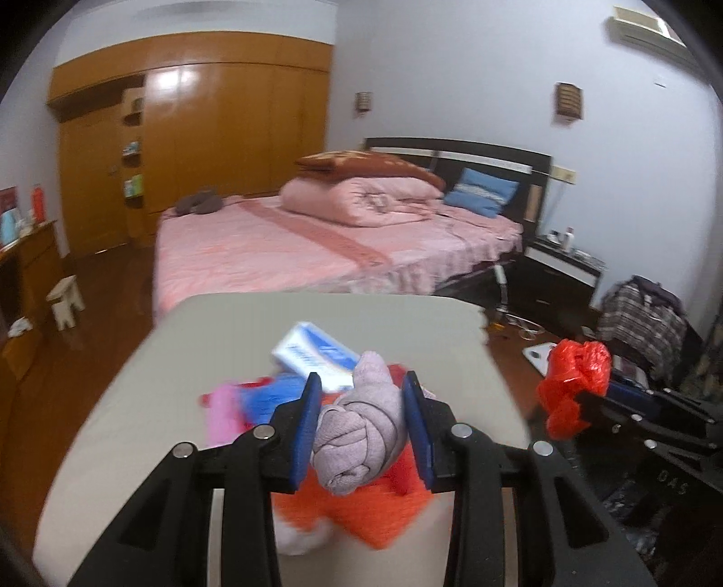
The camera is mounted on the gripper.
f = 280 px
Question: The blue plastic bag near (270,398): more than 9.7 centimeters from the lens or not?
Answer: yes

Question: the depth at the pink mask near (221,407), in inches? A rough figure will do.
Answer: around 9 inches

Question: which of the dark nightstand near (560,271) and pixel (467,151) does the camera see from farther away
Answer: pixel (467,151)

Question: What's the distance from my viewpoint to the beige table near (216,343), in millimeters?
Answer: around 368 millimeters

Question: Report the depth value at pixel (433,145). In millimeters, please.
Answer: around 1969 millimeters

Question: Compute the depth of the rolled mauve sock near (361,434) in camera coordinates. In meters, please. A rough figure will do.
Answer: around 0.10 meters

